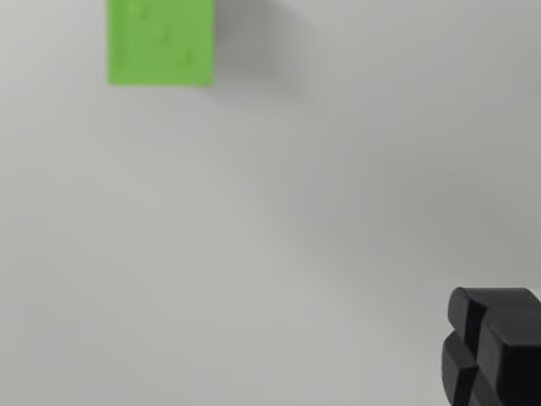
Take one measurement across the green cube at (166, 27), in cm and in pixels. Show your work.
Physical size ≈ 5.2 cm
Edge pixels: (107, 27), (212, 27)
Size in the image = 212 - 107 = 105 px
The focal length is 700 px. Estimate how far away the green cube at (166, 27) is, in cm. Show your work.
Distance from the camera = focal length × physical size / size in the image = 700 × 5.2 / 105 = 34.7 cm
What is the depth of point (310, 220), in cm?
49.2
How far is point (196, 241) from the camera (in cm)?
49.5
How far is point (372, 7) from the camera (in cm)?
45.3
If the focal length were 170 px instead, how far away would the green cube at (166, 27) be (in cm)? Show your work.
Distance from the camera = focal length × physical size / size in the image = 170 × 5.2 / 105 = 8.4 cm
